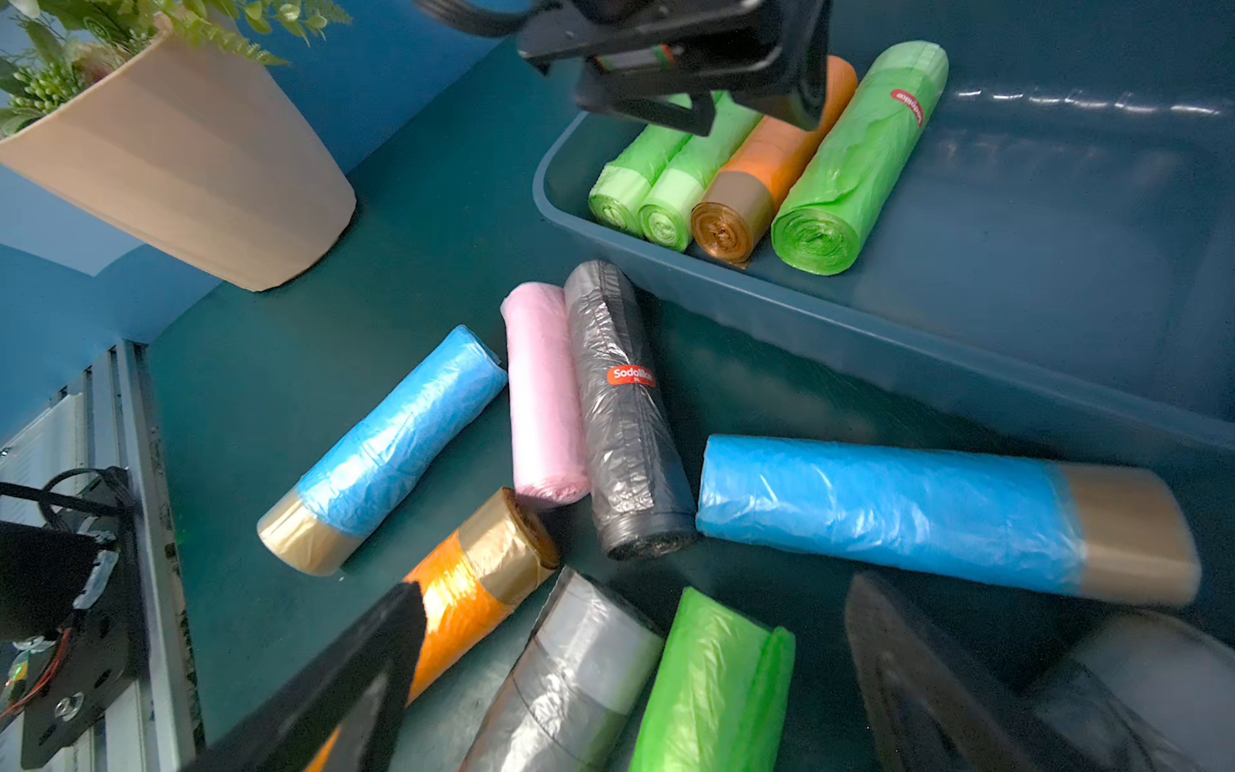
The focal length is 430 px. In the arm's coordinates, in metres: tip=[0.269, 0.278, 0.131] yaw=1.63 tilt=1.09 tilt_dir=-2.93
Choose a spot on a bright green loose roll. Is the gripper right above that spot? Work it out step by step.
Bright green loose roll: at (707, 688)
Spot straight below the gripper: (693, 650)
Offset right in the image: about 0.003 m
Offset up in the image: about -0.010 m
Image right, in the arm's axes = (cos(yaw), sin(yaw)) = (cos(1.63), sin(1.63)) = (-0.059, 0.998)
Image up, in the arm's axes = (-sin(yaw), cos(yaw)) = (-0.998, -0.059)
Move = offset right * image right + offset up * image up = 0.003 * (-0.059, 0.998) + (-0.010) * (-0.998, -0.059) = (0.010, 0.004) m
Target = tip + move = (0.269, 0.278) + (0.010, 0.004) = (0.279, 0.282) m
Distance to move = sqrt(0.010^2 + 0.004^2) = 0.011 m
Lined up (within 0.02 m)? 0.011 < 0.02, so yes
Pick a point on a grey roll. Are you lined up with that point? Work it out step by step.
Grey roll: at (574, 675)
Spot straight below the gripper: (693, 650)
Offset right in the image: about -0.046 m
Offset up in the image: about -0.007 m
Image right, in the arm's axes = (cos(yaw), sin(yaw)) = (cos(1.63), sin(1.63)) = (-0.059, 0.998)
Image up, in the arm's axes = (-sin(yaw), cos(yaw)) = (-0.998, -0.059)
Move = offset right * image right + offset up * image up = -0.046 * (-0.059, 0.998) + (-0.007) * (-0.998, -0.059) = (0.010, -0.045) m
Target = tip + move = (0.269, 0.278) + (0.010, -0.045) = (0.279, 0.233) m
Distance to move = sqrt(0.010^2 + (-0.045)^2) = 0.046 m
Lined up (within 0.02 m)? 0.046 >= 0.02, so no
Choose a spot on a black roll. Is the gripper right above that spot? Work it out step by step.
Black roll: at (625, 413)
Spot straight below the gripper: (693, 650)
Offset right in the image: about -0.024 m
Offset up in the image: about 0.092 m
Image right, in the arm's axes = (cos(yaw), sin(yaw)) = (cos(1.63), sin(1.63)) = (-0.059, 0.998)
Image up, in the arm's axes = (-sin(yaw), cos(yaw)) = (-0.998, -0.059)
Move = offset right * image right + offset up * image up = -0.024 * (-0.059, 0.998) + 0.092 * (-0.998, -0.059) = (-0.090, -0.029) m
Target = tip + move = (0.269, 0.278) + (-0.090, -0.029) = (0.179, 0.249) m
Distance to move = sqrt((-0.090)^2 + (-0.029)^2) = 0.095 m
Lined up (within 0.02 m)? 0.095 >= 0.02, so no
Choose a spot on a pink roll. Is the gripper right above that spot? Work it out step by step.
Pink roll: at (543, 394)
Spot straight below the gripper: (693, 650)
Offset right in the image: about -0.073 m
Offset up in the image: about 0.116 m
Image right, in the arm's axes = (cos(yaw), sin(yaw)) = (cos(1.63), sin(1.63)) = (-0.059, 0.998)
Image up, in the arm's axes = (-sin(yaw), cos(yaw)) = (-0.998, -0.059)
Move = offset right * image right + offset up * image up = -0.073 * (-0.059, 0.998) + 0.116 * (-0.998, -0.059) = (-0.111, -0.080) m
Target = tip + move = (0.269, 0.278) + (-0.111, -0.080) = (0.158, 0.198) m
Distance to move = sqrt((-0.111)^2 + (-0.080)^2) = 0.137 m
Lined up (within 0.02 m)? 0.137 >= 0.02, so no
